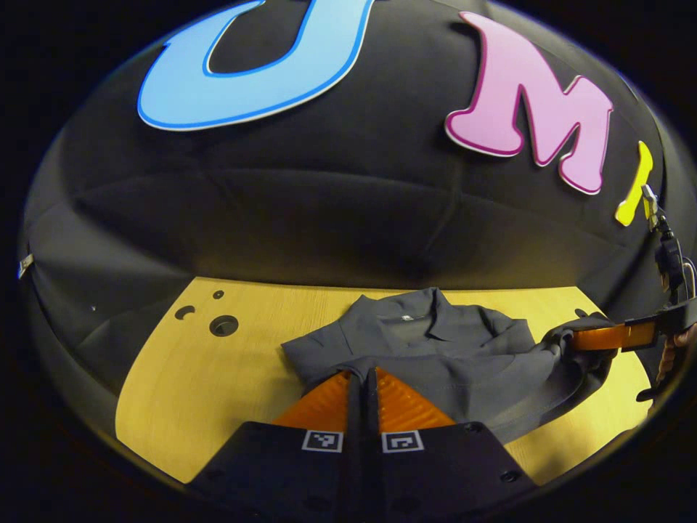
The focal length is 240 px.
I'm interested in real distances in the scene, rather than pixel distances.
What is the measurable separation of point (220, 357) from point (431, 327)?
34.2cm

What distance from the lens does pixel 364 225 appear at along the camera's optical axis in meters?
0.318

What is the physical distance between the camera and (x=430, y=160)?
241 mm

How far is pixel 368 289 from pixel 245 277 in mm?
239

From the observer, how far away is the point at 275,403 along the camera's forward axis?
0.739 feet

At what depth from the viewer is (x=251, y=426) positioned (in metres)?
0.062

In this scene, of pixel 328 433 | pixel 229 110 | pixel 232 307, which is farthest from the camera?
pixel 232 307

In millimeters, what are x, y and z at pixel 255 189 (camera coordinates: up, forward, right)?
(104, 268, -120)

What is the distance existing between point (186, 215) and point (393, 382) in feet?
1.194

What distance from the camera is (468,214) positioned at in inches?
11.74

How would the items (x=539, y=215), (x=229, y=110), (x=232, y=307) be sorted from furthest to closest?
(x=232, y=307) > (x=539, y=215) > (x=229, y=110)

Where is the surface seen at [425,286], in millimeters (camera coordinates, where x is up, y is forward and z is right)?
(-55, 432, 149)

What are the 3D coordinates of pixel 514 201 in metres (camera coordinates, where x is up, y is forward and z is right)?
(0.105, 0.273, 0.246)

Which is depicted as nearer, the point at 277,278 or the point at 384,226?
the point at 384,226

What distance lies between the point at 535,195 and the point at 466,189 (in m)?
0.130

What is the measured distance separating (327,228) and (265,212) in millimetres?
91

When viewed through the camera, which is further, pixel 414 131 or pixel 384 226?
pixel 384 226

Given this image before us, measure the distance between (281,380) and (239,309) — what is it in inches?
7.29

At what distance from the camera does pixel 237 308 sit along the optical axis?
388mm

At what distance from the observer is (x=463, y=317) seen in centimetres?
37.4

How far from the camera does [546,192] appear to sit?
252mm

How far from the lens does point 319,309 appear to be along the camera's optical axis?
397 millimetres

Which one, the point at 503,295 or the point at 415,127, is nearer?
the point at 415,127
